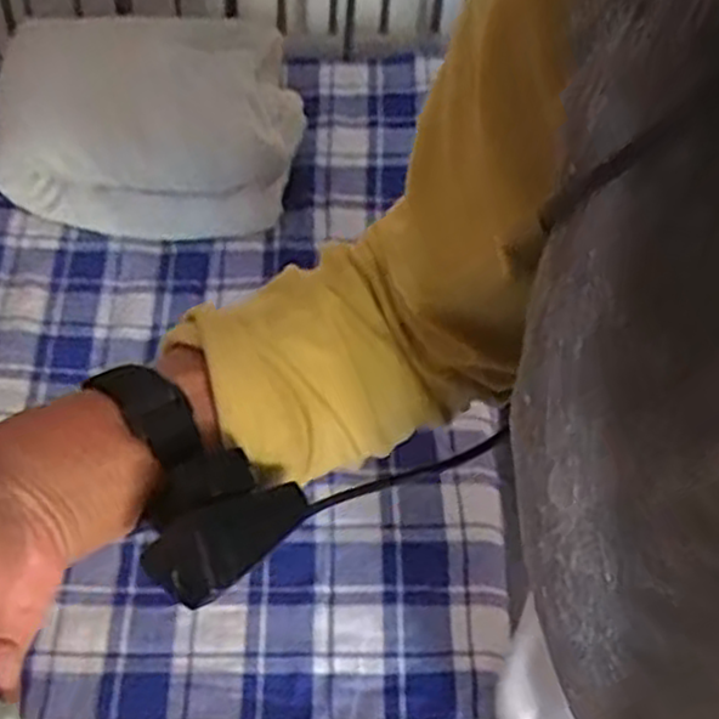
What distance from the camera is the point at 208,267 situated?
4.065 ft

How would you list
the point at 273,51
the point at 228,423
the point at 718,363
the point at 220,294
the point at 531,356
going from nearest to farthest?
the point at 718,363 < the point at 531,356 < the point at 228,423 < the point at 220,294 < the point at 273,51

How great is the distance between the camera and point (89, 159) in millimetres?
1256

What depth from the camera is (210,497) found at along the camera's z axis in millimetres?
324

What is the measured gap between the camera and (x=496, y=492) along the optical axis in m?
1.007

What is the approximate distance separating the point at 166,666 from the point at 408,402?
0.554m

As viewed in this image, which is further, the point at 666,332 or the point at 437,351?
the point at 437,351

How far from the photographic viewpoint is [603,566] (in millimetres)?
300

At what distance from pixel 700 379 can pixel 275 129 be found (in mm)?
1171

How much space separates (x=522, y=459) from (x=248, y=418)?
4.36 inches

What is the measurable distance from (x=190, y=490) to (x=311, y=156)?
1098 mm

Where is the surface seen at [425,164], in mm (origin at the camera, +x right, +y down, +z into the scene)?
(23, -70, 354)

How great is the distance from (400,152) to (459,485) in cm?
58.3

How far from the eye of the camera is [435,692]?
853mm

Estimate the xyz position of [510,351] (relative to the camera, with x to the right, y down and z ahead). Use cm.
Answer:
(6.3, -0.1, 39.4)

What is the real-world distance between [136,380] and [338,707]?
1.956 feet

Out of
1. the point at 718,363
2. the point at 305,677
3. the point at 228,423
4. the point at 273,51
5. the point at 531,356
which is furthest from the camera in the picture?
the point at 273,51

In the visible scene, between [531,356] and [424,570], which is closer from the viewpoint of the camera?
[531,356]

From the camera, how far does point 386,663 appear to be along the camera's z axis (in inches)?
34.29

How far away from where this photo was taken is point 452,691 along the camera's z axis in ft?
2.807

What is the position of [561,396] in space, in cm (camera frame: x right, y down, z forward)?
(6.0, 1.2, 27.8)

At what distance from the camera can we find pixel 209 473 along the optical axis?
1.080ft
